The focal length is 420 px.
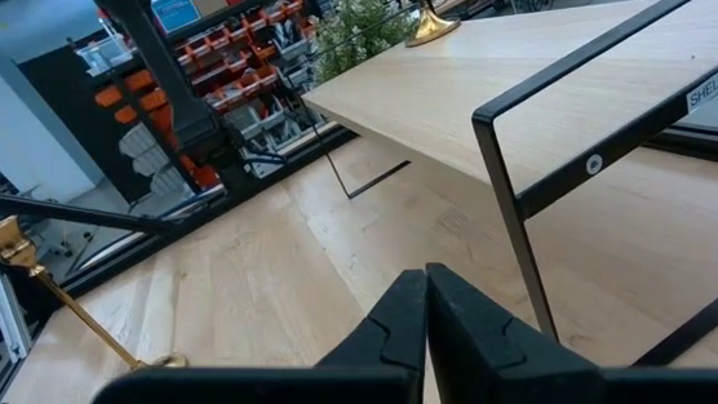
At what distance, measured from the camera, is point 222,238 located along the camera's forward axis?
0.646 metres

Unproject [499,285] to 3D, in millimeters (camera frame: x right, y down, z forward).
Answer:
(107, 64, 310)

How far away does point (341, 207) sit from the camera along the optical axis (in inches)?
21.68

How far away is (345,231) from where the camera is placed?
487 mm

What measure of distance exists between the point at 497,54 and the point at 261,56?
2.352 meters

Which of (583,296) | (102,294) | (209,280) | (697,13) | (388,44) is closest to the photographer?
(697,13)

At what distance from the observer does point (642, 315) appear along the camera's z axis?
23.7cm

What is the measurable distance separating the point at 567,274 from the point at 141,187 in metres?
3.301

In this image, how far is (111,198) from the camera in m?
3.458

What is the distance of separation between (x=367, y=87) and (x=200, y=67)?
2295 millimetres

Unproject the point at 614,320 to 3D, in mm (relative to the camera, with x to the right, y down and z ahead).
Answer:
(156, 73, 243)

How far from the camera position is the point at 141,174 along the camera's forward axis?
2.864 metres

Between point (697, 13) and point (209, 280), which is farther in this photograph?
point (209, 280)

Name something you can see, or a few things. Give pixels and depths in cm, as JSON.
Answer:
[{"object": "shelf", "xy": [586, 52], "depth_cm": 13.3}]

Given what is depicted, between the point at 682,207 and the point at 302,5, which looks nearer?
the point at 682,207

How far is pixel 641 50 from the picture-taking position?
7.50 inches

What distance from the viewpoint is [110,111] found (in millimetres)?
2837

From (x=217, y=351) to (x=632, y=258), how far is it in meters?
0.363
